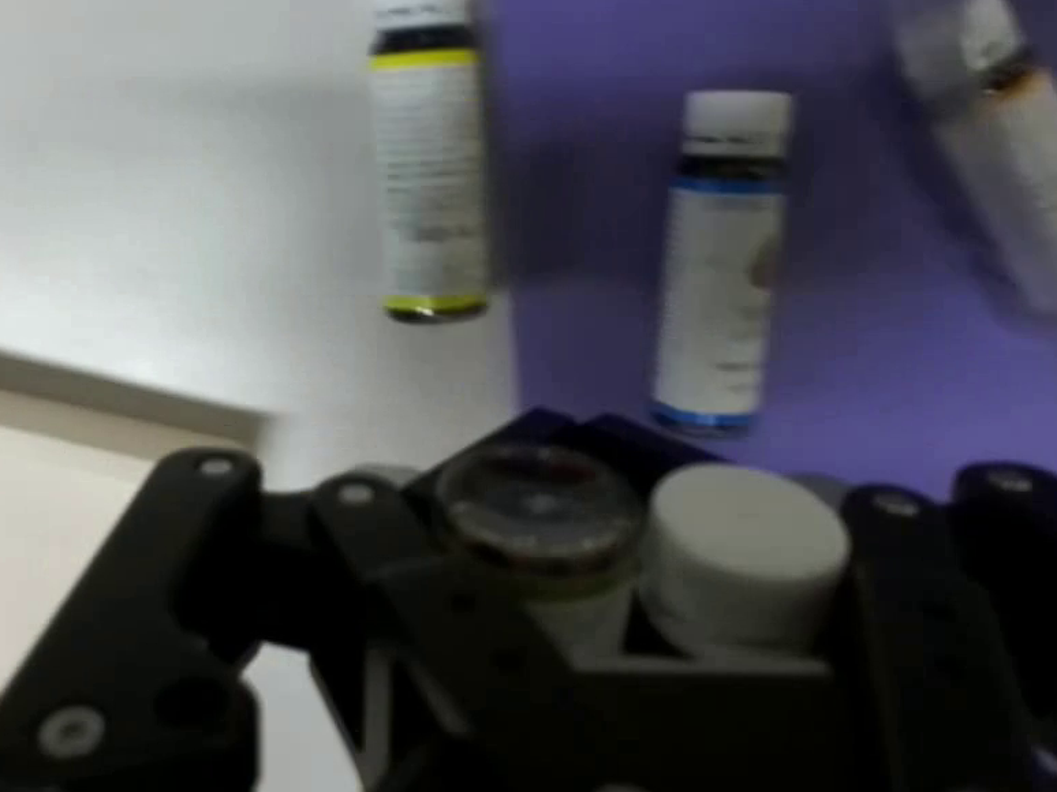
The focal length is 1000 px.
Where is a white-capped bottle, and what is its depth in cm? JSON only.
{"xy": [725, 200], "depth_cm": 22.0}
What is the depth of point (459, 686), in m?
0.08
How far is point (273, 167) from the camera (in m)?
0.24
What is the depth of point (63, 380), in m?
0.25
